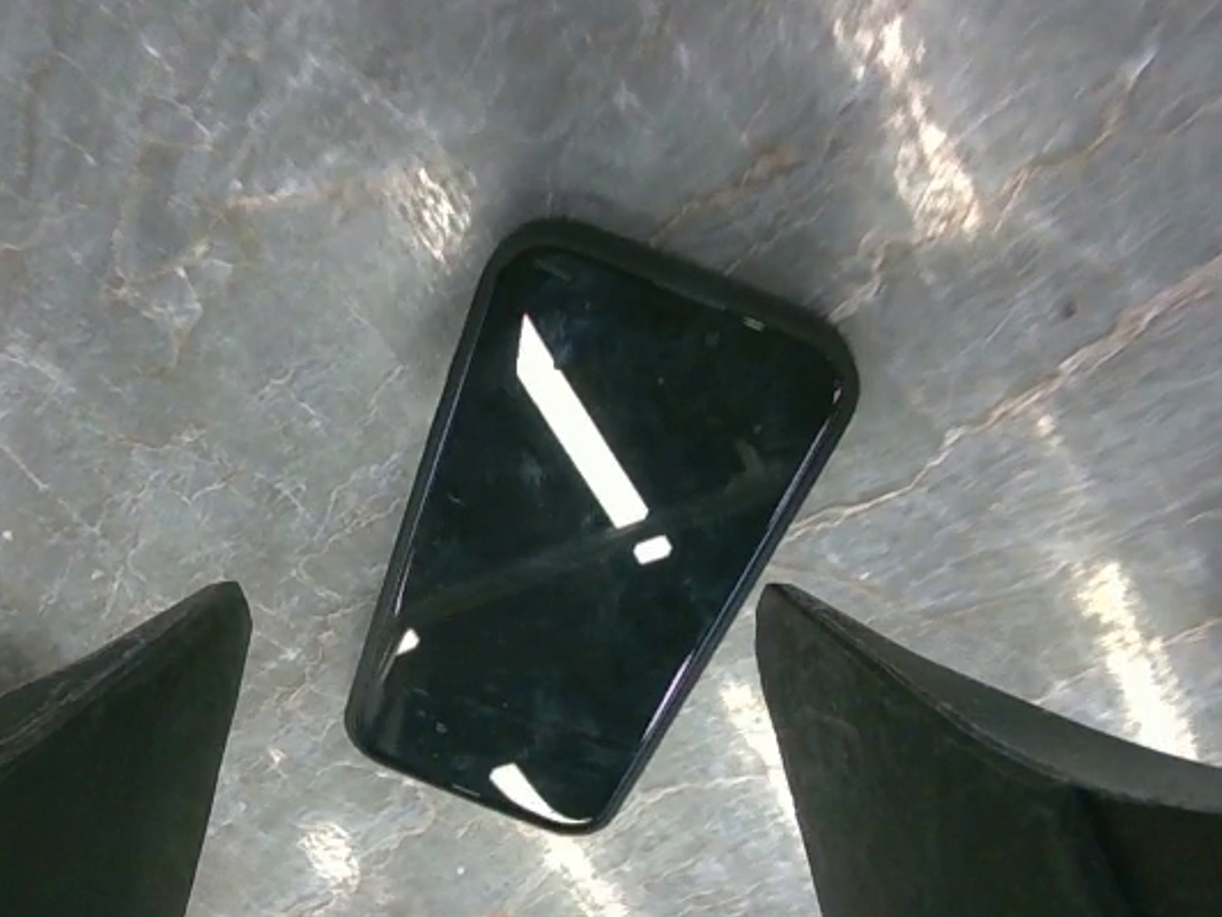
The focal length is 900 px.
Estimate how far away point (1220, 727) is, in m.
0.20
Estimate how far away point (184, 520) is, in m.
0.23
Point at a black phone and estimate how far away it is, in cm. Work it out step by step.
Position in the image: (642, 414)
Edge pixels: (419, 471), (745, 594)
Apparent size = √((745 - 419)² + (594 - 471)²) = 348 px
Physical size ≈ 7.5 cm
Depth = focal length · physical size / apparent size = 900 · 7.5 / 348 = 19.4 cm
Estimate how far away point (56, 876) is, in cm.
8.6
